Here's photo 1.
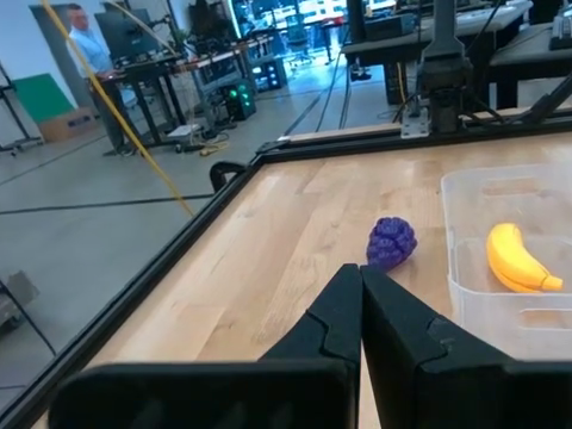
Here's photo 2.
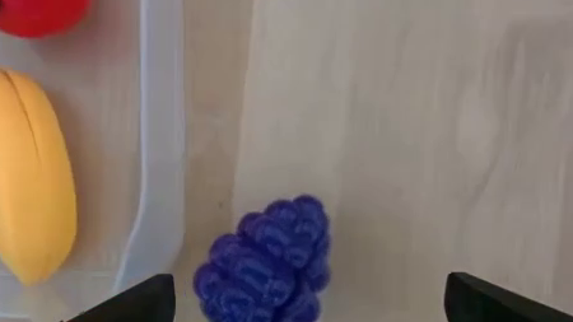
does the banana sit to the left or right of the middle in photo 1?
right
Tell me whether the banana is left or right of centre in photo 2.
left
